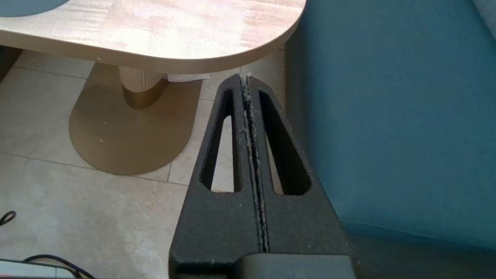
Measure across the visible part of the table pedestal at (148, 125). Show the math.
Actual span: about 38.4 cm
Opposite edges: (72, 112), (191, 133)
Apparent span = sqrt((191 - 72)^2 + (133 - 112)^2) = 121 px
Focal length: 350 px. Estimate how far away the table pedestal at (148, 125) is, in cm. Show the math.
Depth = focal length * actual span / apparent span = 350 * 38.4 / 121 = 111.1 cm
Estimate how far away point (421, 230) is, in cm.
55.2
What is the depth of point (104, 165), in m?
1.015
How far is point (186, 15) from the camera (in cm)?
34.6
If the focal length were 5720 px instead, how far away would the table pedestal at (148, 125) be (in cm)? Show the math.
Depth = focal length * actual span / apparent span = 5720 * 38.4 / 121 = 1815.3 cm
